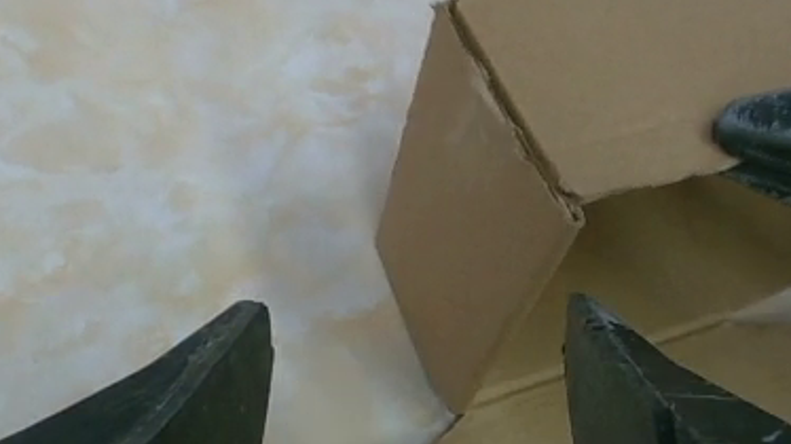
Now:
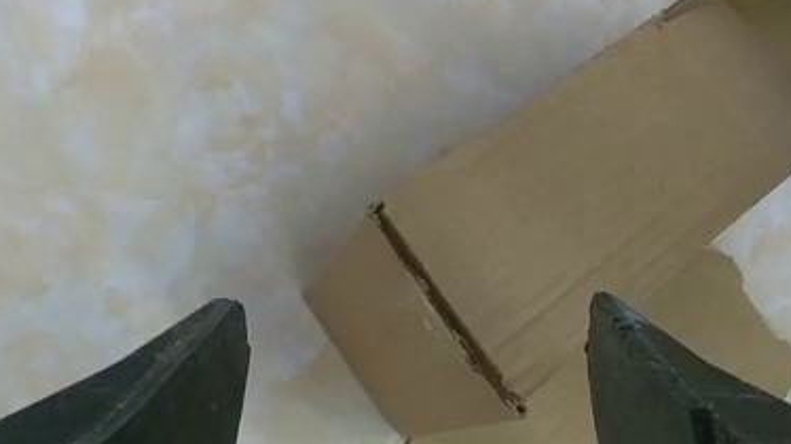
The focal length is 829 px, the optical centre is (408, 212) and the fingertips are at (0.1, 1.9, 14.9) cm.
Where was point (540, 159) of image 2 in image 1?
[645, 9]
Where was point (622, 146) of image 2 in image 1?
[746, 25]
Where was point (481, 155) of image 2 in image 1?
out of view
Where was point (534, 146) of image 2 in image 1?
out of view
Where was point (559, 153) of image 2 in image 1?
[669, 10]
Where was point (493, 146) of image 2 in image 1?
out of view
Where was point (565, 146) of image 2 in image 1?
[677, 7]
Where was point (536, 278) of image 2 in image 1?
[622, 105]
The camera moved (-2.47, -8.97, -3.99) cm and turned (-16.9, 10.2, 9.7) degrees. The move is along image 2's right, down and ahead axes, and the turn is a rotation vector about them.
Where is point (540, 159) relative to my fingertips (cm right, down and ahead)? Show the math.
In image 1: (645, 9)
Lens distortion: small
With the camera's turn undone = (645, 9) rotated by (16.9, -10.2, -9.7) degrees = (449, -297)
Disparity in y = -297 - 159 = -456 px
Pixels from centre = -297 - 212 = -509 px
Depth = (focal length * move down - pixels from centre * move ahead) / disparity = (829 * (-8.97) - (-509) * (-3.99)) / (-456) = (-7436.13 - 2030.91) / (-456) = -9467.04 / (-456) = 20.8 cm
Right of the camera = (x - centre x) * depth / focal length = (540 - 408) * 20.8 / 829 = 3.3 cm
Down from the camera = (y - centre y) * depth / focal length = (159 - 212) * 20.8 / 829 = -1.3 cm
Offset = (right, down, depth) - fingertips = (3.3, -1.3, 20.8) - (0.1, 1.9, 14.9) = (3.2, -3.2, 5.9) cm
Between the fingers? no
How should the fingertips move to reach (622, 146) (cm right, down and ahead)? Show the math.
In image 1: (746, 25)
Lens distortion: small
With the camera's turn undone = (746, 25) rotated by (16.9, -10.2, -9.7) degrees = (555, -288)
Disparity in y = -288 - 146 = -434 px
Pixels from centre = -288 - 212 = -500 px
Depth = (focal length * move down - pixels from centre * move ahead) / disparity = (829 * (-8.97) - (-500) * (-3.99)) / (-434) = (-7436.13 - 1995) / (-434) = -9431.13 / (-434) = 21.7 cm
Right of the camera = (x - centre x) * depth / focal length = (622 - 408) * 21.7 / 829 = 5.6 cm
Down from the camera = (y - centre y) * depth / focal length = (146 - 212) * 21.7 / 829 = -1.7 cm
Offset = (right, down, depth) - fingertips = (5.6, -1.7, 21.7) - (0.1, 1.9, 14.9) = (5.5, -3.6, 6.8) cm
Between the fingers? no
